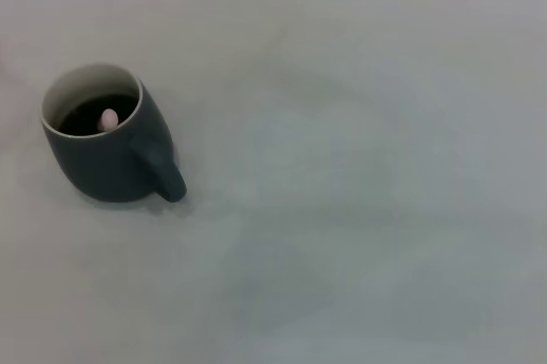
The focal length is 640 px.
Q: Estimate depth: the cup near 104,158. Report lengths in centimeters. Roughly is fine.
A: 53
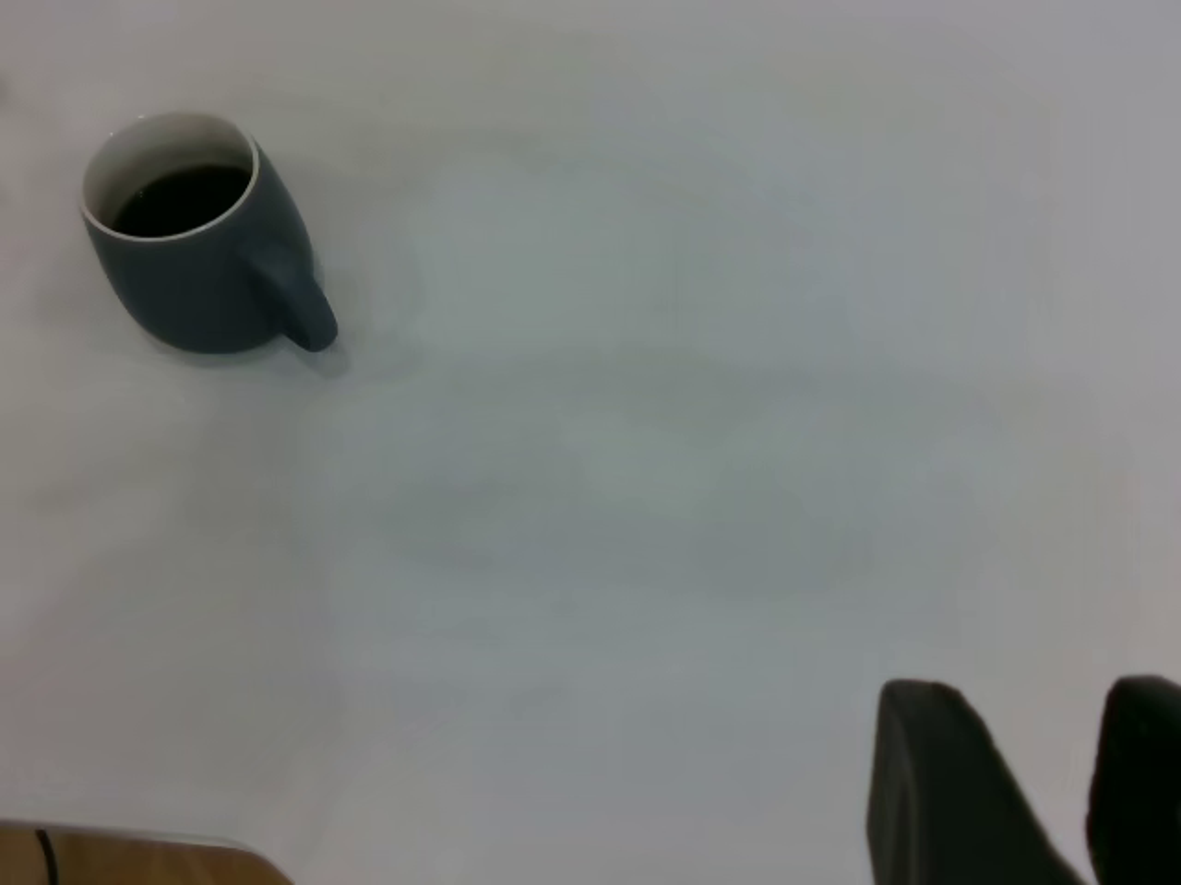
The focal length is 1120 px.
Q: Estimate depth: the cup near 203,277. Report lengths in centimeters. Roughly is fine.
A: 53
